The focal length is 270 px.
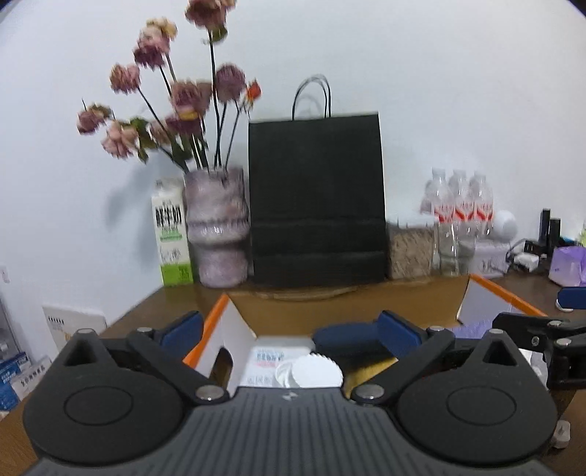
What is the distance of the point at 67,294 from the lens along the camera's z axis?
2.487ft

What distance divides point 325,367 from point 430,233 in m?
0.43

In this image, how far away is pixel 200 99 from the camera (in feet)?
1.31

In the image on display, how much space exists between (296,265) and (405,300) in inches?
9.80

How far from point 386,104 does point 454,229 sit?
32.7 cm

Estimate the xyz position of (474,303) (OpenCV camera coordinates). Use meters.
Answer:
(0.247, 0.078, 0.303)

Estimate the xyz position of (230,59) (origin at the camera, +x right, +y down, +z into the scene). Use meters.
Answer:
(-0.151, -0.464, 0.558)

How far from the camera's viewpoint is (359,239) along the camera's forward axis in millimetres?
512

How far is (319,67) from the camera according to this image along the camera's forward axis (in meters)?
0.55

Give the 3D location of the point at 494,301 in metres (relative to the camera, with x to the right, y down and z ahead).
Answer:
(0.250, 0.070, 0.262)

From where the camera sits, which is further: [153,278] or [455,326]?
[153,278]

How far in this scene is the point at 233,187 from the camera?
1.715 ft

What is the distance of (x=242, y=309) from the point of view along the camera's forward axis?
331 millimetres

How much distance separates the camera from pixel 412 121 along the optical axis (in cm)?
55.9

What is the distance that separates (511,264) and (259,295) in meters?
0.60

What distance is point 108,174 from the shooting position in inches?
25.60

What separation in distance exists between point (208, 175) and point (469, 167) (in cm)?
61.8

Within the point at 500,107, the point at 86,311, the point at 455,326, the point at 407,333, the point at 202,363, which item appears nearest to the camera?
the point at 407,333

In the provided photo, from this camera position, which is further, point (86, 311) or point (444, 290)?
point (86, 311)

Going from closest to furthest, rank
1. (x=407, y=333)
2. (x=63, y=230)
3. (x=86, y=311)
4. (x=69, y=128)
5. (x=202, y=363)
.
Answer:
(x=407, y=333)
(x=202, y=363)
(x=69, y=128)
(x=63, y=230)
(x=86, y=311)

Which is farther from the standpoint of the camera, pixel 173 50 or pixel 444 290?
pixel 173 50

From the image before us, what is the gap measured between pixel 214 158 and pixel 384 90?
42.2 cm

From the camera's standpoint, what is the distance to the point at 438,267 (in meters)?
0.52
